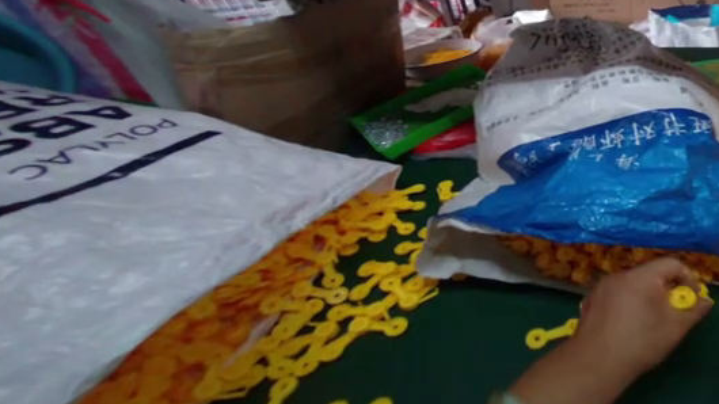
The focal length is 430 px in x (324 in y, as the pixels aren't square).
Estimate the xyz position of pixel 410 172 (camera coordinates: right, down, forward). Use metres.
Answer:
(0.066, -0.054, 0.785)

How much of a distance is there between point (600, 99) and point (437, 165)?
1.251ft

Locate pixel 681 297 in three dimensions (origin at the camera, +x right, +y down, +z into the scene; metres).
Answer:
(0.229, 0.115, 0.316)

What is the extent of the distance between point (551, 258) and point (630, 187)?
173 mm

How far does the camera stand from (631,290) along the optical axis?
1.061 feet

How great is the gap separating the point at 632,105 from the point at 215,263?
0.38 meters

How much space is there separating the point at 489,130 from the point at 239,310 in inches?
13.04

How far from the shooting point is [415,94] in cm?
81.4

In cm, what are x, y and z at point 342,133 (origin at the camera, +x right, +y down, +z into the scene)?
(-4.0, -14.8, 84.3)

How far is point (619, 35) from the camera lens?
45.6 centimetres

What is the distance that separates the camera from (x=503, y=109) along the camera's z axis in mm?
530

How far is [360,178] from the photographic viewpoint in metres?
0.59

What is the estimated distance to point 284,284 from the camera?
592mm

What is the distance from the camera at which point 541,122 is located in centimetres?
46.0

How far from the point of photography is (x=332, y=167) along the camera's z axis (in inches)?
23.03

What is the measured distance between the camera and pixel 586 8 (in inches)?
76.09
